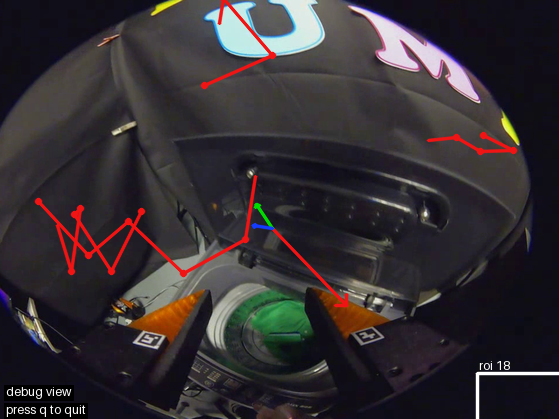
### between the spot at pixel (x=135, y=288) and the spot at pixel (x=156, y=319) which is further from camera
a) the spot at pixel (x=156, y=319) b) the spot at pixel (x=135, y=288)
b) the spot at pixel (x=135, y=288)

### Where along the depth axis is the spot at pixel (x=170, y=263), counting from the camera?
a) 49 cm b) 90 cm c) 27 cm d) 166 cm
b) 90 cm

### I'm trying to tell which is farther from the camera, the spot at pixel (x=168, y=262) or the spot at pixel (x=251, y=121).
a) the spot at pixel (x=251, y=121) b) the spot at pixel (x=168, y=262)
b) the spot at pixel (x=168, y=262)

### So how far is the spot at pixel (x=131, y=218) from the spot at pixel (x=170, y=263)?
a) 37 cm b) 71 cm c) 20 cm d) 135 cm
a) 37 cm

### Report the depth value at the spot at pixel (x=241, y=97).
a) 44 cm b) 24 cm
a) 44 cm

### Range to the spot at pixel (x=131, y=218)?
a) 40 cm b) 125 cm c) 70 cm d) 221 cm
c) 70 cm

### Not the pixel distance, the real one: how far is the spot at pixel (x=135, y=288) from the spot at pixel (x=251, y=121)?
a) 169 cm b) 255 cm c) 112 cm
c) 112 cm

